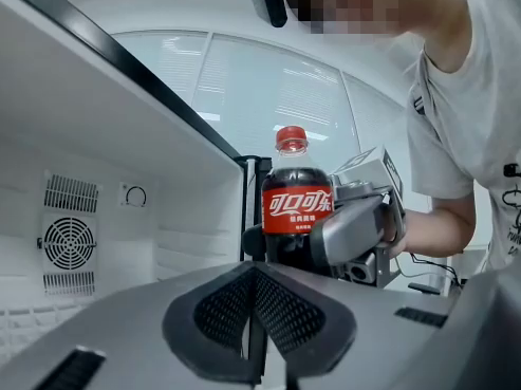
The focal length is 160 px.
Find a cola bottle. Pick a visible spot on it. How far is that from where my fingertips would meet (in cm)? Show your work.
Where the fingertips would meet: pixel (265, 261), depth ≈ 11.0 cm
Cola bottle: pixel (297, 189), depth ≈ 10.6 cm
Forward = object depth − fingertip depth = 10.6 − 11.0 = -0.4 cm
Right of the fingertips ≈ 2.1 cm
Down from the fingertips ≈ -5.2 cm
Total distance = √(forward² + right² + down²) = √((-0.4)² + 2.1² + (-5.2)²) = 5.6 cm
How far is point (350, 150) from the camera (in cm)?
93.5
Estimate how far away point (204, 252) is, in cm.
26.8
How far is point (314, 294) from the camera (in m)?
0.066
